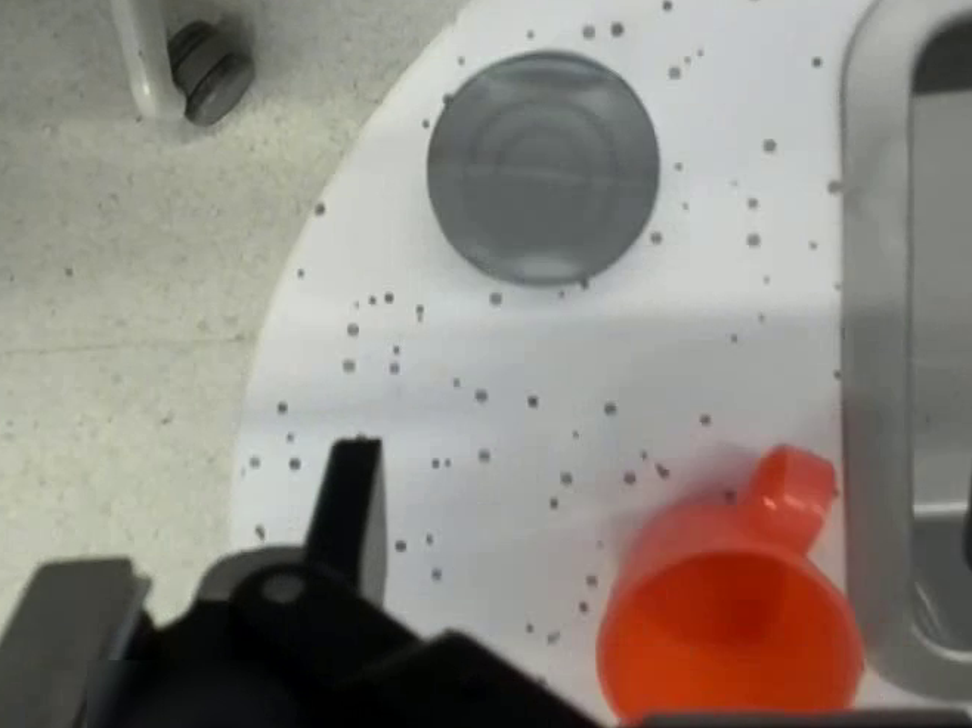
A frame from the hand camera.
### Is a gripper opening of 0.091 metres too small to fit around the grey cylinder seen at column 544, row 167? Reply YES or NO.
NO.

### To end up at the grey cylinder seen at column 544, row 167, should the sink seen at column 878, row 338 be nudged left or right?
Left.

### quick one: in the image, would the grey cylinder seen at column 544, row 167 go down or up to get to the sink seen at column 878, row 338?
Down.

